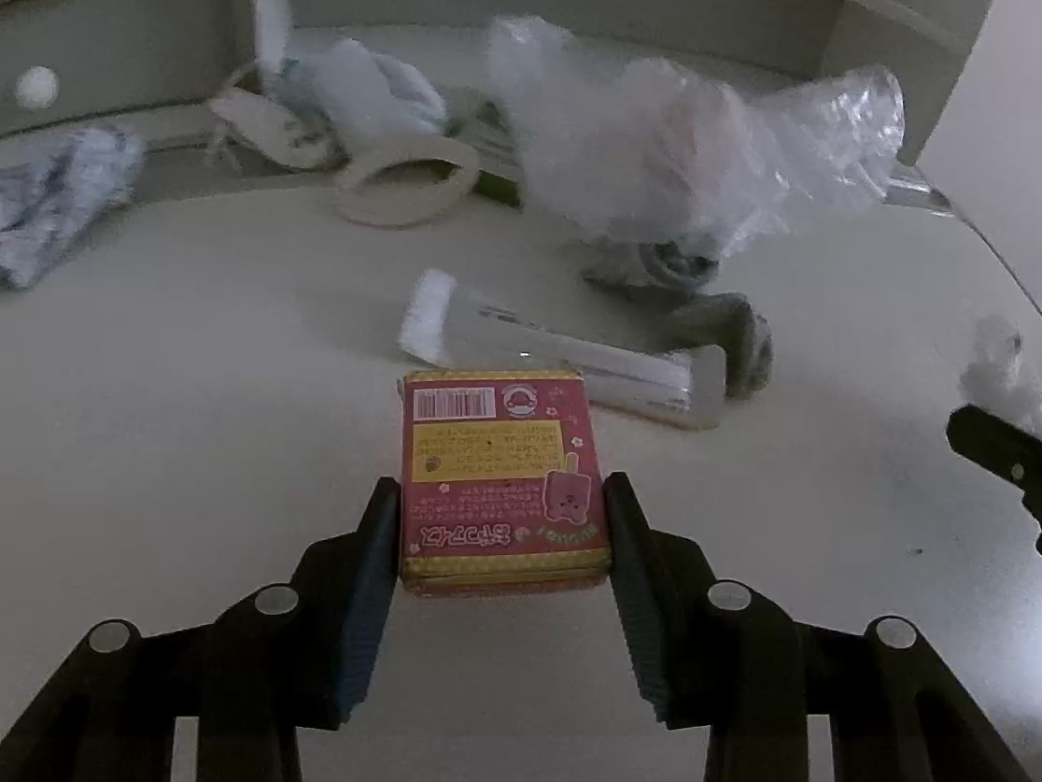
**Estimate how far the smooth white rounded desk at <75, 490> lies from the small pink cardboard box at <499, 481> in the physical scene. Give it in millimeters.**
The distance is about 121 mm.

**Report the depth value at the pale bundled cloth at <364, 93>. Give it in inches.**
Maybe 7.5 in.

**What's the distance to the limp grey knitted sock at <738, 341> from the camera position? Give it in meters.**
It's roughly 0.172 m from the lens.

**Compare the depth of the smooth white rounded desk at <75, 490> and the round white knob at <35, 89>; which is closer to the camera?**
The nearer one is the smooth white rounded desk.

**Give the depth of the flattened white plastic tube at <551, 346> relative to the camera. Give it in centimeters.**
Maybe 17.3 cm.

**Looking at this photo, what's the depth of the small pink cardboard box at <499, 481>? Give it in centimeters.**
Estimated at 11.2 cm.

